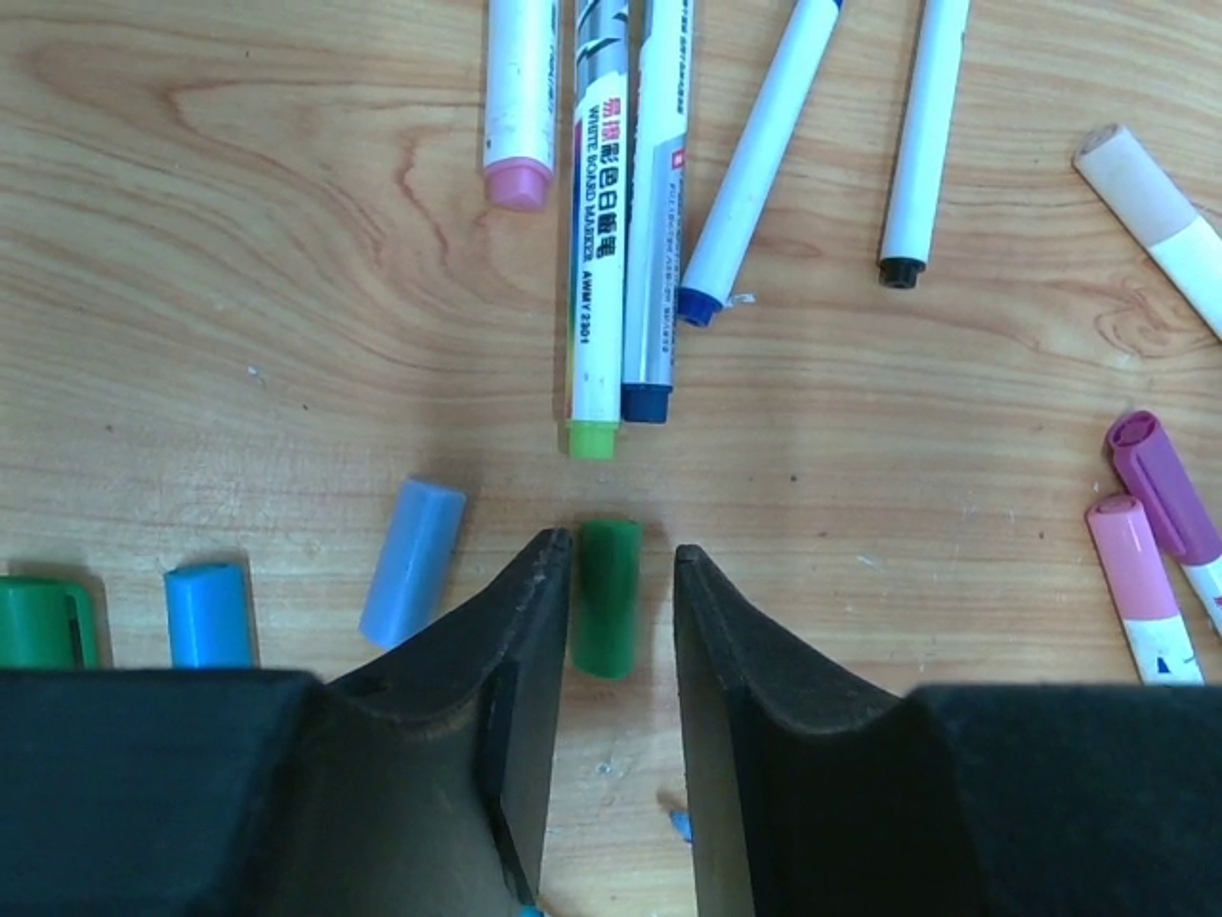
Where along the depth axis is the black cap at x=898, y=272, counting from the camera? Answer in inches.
Estimated at 6.4 inches.
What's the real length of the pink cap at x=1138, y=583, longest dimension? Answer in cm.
3.2 centimeters or so.
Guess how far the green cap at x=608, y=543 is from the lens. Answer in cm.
About 14.9 centimeters.
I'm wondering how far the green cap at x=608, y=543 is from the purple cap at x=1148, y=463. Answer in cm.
13.6 centimeters
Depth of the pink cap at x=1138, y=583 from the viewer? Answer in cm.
It's about 18.3 centimeters away.
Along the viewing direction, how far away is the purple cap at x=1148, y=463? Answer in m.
Looks like 0.180 meters.
